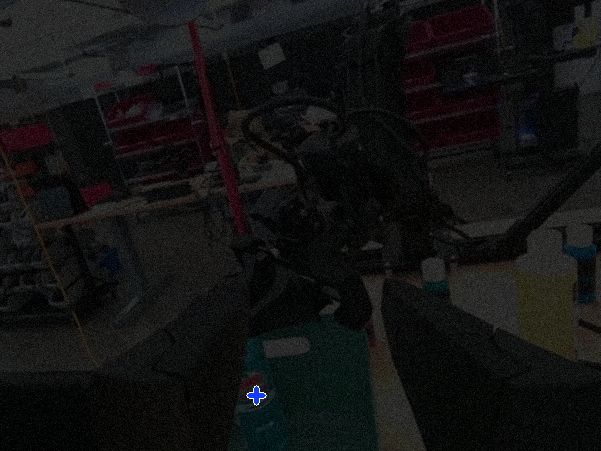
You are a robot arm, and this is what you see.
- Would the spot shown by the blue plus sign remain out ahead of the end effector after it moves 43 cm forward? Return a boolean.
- False
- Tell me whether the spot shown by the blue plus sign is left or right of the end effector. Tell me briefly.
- Hmm, left.
